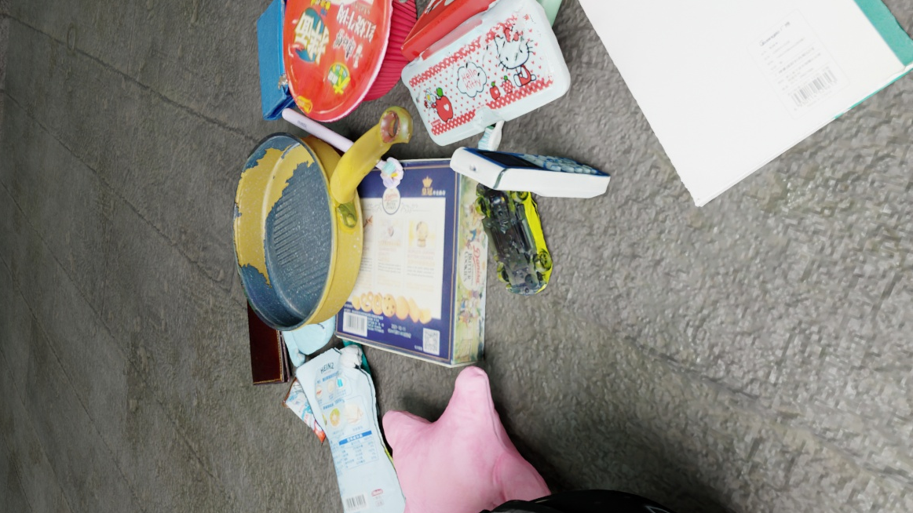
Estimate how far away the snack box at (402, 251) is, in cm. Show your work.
Opposite edges: (429, 158), (430, 362)
Real size ≈ 19.6 cm
Size in pixels = √((430 - 429)² + (362 - 158)²) = 204 px
Focal length ≈ 720 px
Distance from the camera = focal length · real size / size in pixels = 720 · 19.6 / 204 = 69.2 cm
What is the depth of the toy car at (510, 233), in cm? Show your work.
Opposite edges: (502, 191), (532, 294)
Real size ≈ 8.9 cm
Size in pixels = √((532 - 502)² + (294 - 191)²) = 107 px
Distance from the camera = focal length · real size / size in pixels = 720 · 8.9 / 107 = 59.9 cm
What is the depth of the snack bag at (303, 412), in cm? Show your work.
Opposite edges: (292, 380), (323, 441)
Real size ≈ 8.0 cm
Size in pixels = √((323 - 292)² + (441 - 380)²) = 68 px
Distance from the camera = focal length · real size / size in pixels = 720 · 8.0 / 68 = 84.7 cm
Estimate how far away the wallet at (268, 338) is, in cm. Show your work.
Opposite edges: (247, 303), (253, 384)
Real size ≈ 10.5 cm
Size in pixels = √((253 - 247)² + (384 - 303)²) = 81 px
Distance from the camera = focal length · real size / size in pixels = 720 · 10.5 / 81 = 93.3 cm
